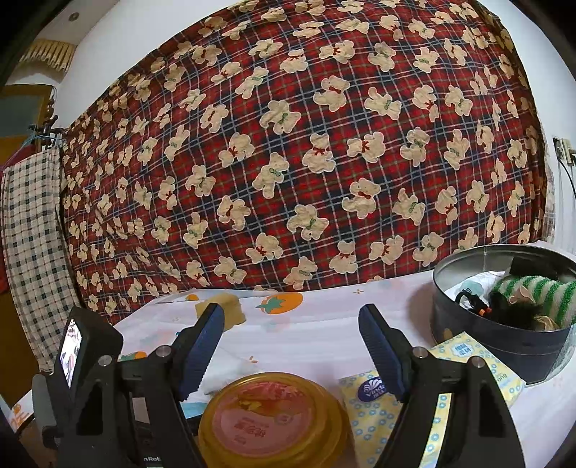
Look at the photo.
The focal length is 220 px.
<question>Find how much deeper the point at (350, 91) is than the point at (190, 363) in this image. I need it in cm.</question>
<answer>25.6 centimetres more distance.</answer>
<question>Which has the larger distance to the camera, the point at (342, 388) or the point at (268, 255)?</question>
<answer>It would be the point at (268, 255).</answer>
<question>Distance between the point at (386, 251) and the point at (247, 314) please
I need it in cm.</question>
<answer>Roughly 30.4 centimetres in a straight line.</answer>
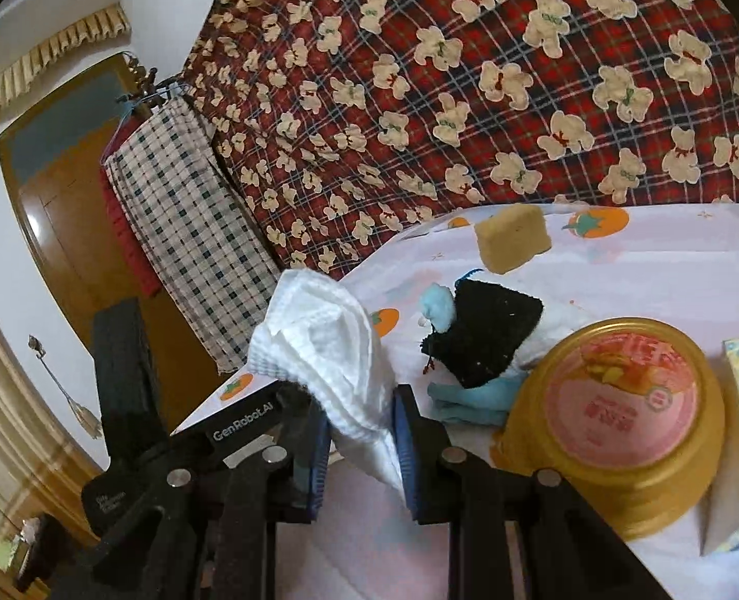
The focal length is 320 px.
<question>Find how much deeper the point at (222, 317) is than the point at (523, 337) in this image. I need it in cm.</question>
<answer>80.3 centimetres more distance.</answer>
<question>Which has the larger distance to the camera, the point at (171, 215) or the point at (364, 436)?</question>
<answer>It would be the point at (171, 215).</answer>
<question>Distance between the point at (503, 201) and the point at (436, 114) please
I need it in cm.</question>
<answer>Roughly 16.5 centimetres in a straight line.</answer>
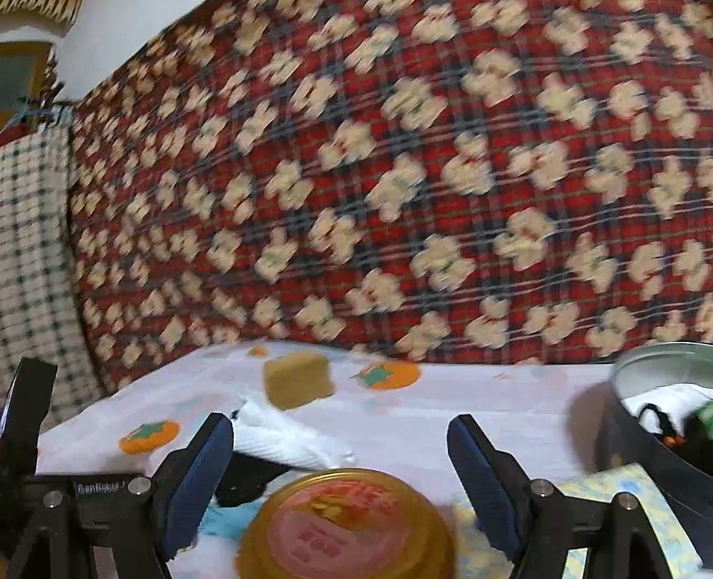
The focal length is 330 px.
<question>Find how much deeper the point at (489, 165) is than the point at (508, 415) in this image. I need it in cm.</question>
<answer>5.6 centimetres more distance.</answer>
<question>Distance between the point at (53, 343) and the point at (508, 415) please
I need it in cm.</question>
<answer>Roughly 112.3 centimetres in a straight line.</answer>
